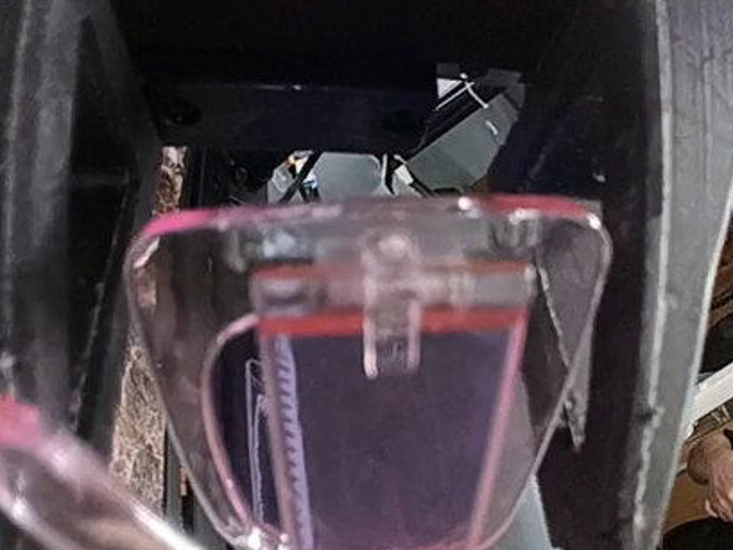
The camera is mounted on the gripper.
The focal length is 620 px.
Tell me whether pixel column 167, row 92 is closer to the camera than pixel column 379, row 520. no
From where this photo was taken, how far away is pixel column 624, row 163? 6.1 centimeters
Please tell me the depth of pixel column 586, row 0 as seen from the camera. 7.1 centimeters
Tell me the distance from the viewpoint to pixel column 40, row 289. 5.2 centimeters
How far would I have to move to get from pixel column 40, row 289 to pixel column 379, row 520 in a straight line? 4.1 centimeters
